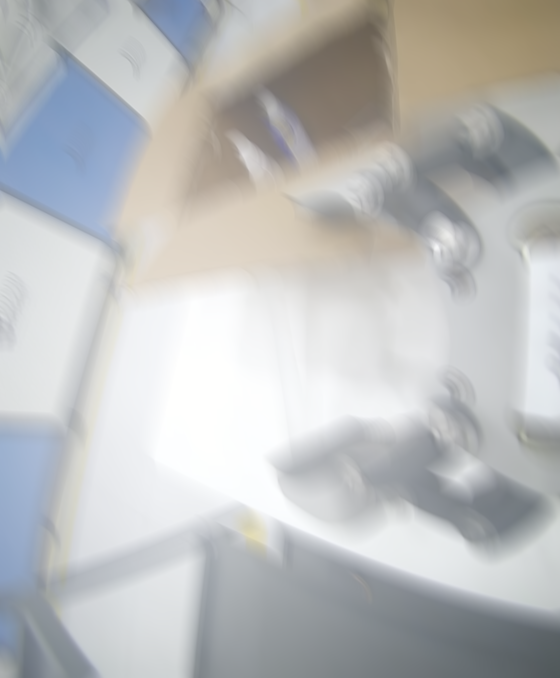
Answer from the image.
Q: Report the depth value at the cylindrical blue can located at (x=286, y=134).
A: 34.8cm
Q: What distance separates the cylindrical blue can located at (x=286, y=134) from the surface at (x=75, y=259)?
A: 231.1cm
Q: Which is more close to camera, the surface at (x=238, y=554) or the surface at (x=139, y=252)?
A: the surface at (x=238, y=554)
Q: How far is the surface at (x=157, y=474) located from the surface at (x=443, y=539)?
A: 146.5cm
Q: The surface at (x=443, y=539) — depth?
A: 20.3cm
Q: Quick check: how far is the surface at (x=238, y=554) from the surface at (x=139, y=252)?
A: 228.6cm
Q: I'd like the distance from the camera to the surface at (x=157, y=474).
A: 129.9cm
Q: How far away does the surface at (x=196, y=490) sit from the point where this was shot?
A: 113.7cm
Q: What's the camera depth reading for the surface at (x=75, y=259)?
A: 194.5cm
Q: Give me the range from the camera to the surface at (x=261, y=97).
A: 35.8cm
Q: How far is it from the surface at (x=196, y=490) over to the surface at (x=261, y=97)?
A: 137.2cm
